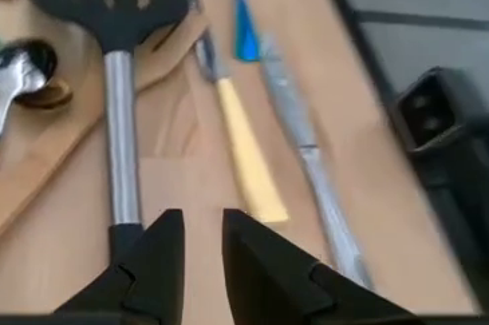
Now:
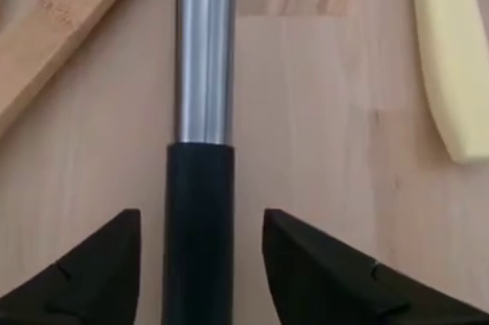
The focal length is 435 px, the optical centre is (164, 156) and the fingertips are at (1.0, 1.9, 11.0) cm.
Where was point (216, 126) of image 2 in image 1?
[134, 214]
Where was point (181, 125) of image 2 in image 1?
[114, 215]
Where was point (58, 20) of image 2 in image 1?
[40, 163]
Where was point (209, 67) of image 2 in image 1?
[127, 186]
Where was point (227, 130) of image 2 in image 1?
[140, 217]
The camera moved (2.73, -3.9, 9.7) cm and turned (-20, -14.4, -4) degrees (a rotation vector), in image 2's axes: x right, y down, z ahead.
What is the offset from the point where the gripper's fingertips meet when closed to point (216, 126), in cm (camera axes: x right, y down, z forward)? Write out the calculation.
In image 1: (134, 214)
Lens distortion: small
Without the rotation = (134, 214) rotated by (20, 14.4, 4) degrees = (247, 61)
Shift in y = 61 − 126 = -65 px
Pixels from centre = 61 − 156 = -95 px
Depth = (focal length × move down − pixels from centre × move ahead) / shift = (435 × (-3.9) − (-95) × 9.7) / (-65) = (-1696.5 − (-921.5)) / (-65) = -775 / (-65) = 11.9 cm
Right of the camera = (x − centre x) × depth / focal length = (216 − 164) × 11.9 / 435 = 1.4 cm
Down from the camera = (y − centre y) × depth / focal length = (126 − 156) × 11.9 / 435 = -0.8 cm
Offset = (right, down, depth) − fingertips = (1.4, -0.8, 11.9) − (1.0, 1.9, 11.0) = (0.4, -2.7, 0.9) cm
Between the fingers? no
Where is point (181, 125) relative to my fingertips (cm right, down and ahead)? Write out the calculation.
In image 1: (114, 215)
Lens distortion: small
Without the rotation = (114, 215) rotated by (20, 14.4, 4) degrees = (226, 61)
Shift in y = 61 − 125 = -64 px
Pixels from centre = 61 − 156 = -95 px
Depth = (focal length × move down − pixels from centre × move ahead) / shift = (435 × (-3.9) − (-95) × 9.7) / (-64) = (-1696.5 − (-921.5)) / (-64) = -775 / (-64) = 12.1 cm
Right of the camera = (x − centre x) × depth / focal length = (181 − 164) × 12.1 / 435 = 0.5 cm
Down from the camera = (y − centre y) × depth / focal length = (125 − 156) × 12.1 / 435 = -0.9 cm
Offset = (right, down, depth) − fingertips = (0.5, -0.9, 12.1) − (1.0, 1.9, 11.0) = (-0.5, -2.8, 1.1) cm
Between the fingers? no
